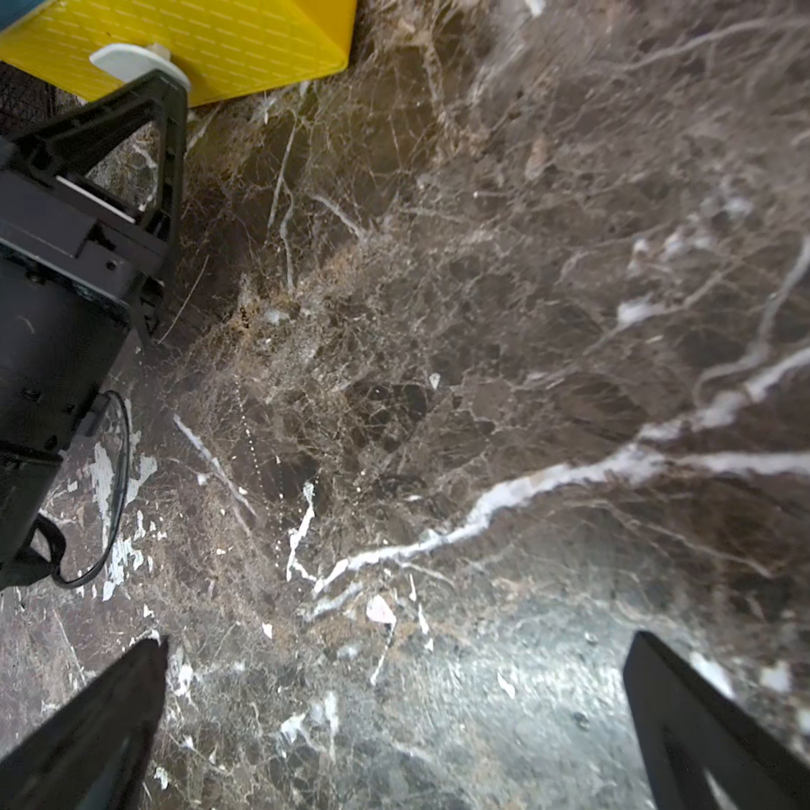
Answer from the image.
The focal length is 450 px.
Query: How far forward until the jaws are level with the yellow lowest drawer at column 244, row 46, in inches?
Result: Looks like 6.4 inches.
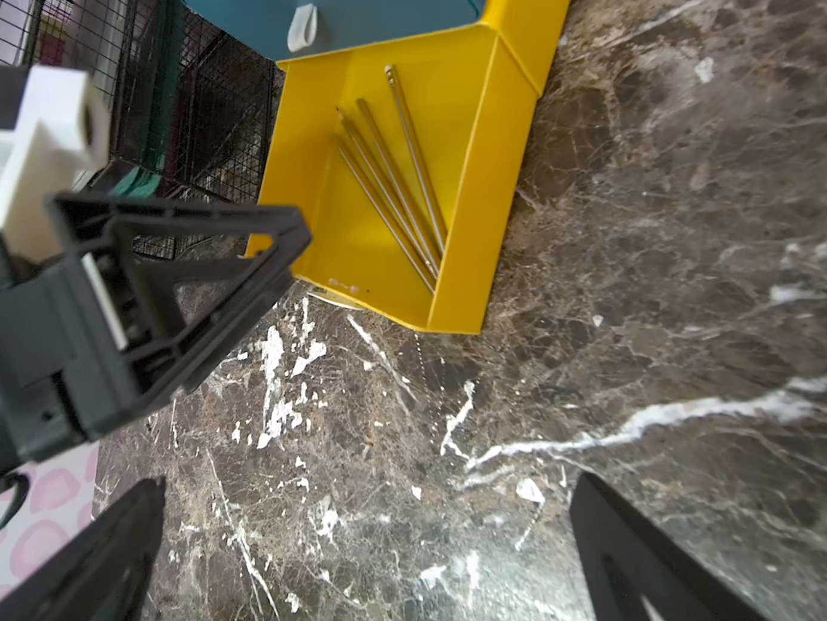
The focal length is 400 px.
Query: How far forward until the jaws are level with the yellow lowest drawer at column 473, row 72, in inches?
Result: Looks like 9.3 inches.
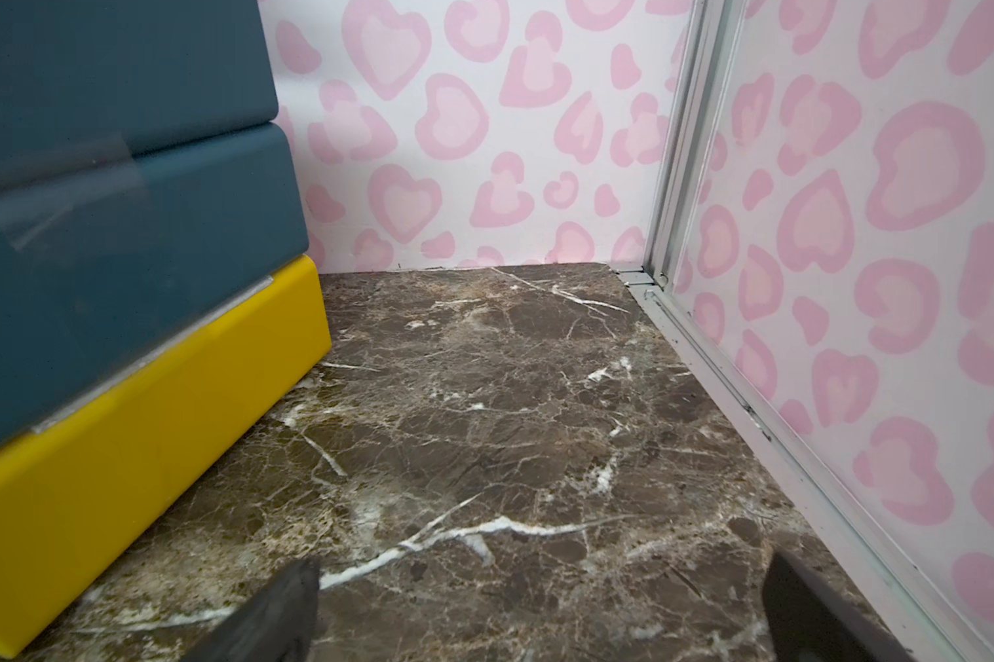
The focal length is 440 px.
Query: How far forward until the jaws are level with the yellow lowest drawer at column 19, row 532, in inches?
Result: Looks like 2.0 inches.
